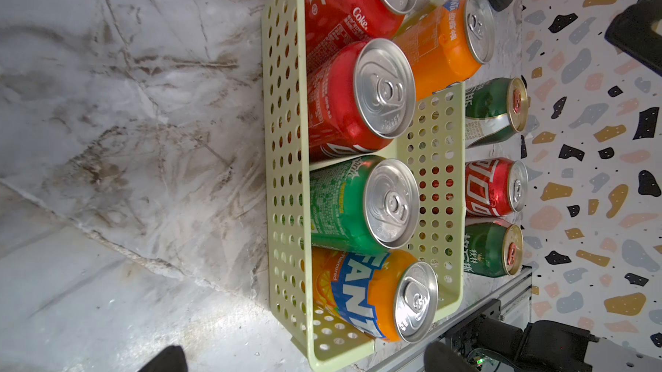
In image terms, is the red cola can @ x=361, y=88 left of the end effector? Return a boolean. false
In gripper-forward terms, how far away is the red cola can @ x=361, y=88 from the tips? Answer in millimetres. Around 97 mm to go.
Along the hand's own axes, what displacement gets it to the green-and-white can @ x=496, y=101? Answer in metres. The gripper should go 0.20 m to the right, 0.07 m up and 0.22 m forward.
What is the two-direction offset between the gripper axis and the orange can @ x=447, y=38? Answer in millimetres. To line the gripper up with the orange can @ x=447, y=38 in its own frame, it should move 115 mm to the right and 117 mm up.
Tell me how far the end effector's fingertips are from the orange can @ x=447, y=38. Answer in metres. roughly 0.24 m
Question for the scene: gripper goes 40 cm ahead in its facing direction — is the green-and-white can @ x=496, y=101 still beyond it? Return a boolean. false
